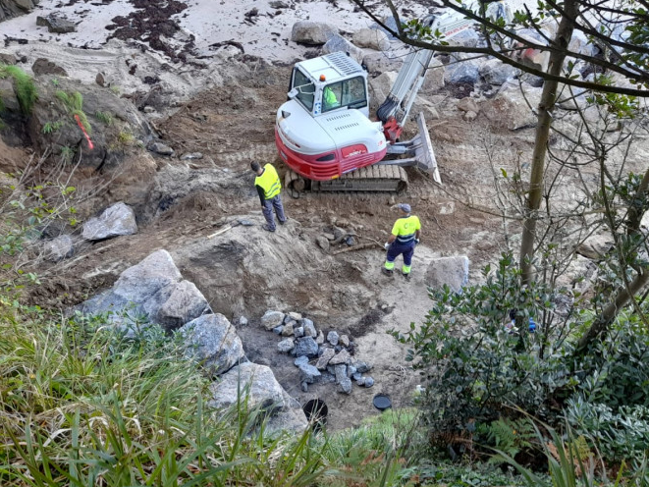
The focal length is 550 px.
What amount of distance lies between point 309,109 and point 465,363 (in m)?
6.15

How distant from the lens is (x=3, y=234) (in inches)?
203

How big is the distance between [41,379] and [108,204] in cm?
679

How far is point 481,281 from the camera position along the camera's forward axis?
8481 mm

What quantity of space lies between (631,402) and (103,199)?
7.85m

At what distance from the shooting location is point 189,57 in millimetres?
12774

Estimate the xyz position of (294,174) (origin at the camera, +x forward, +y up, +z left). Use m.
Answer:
(9.63, 1.21, 0.53)

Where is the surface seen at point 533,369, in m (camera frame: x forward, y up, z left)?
(3.65, -0.82, -1.36)

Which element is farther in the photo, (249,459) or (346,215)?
(346,215)

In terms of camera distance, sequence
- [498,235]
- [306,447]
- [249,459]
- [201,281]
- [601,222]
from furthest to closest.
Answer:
1. [498,235]
2. [201,281]
3. [601,222]
4. [306,447]
5. [249,459]

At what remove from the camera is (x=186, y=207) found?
8874mm

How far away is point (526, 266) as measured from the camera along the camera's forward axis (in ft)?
14.3

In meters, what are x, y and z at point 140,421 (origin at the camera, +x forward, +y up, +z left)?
(2.51, -0.81, 0.83)

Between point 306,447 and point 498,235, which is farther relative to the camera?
point 498,235

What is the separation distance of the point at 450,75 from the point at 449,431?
10.8 meters

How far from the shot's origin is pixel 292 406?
5.56 meters

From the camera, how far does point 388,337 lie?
24.3ft

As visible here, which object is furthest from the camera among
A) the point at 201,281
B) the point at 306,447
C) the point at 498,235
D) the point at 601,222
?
the point at 498,235

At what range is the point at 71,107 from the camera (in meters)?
9.06

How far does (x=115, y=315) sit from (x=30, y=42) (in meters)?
9.45

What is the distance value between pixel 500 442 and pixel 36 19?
46.6 feet

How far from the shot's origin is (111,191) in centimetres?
901

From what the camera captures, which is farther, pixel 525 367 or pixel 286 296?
pixel 286 296
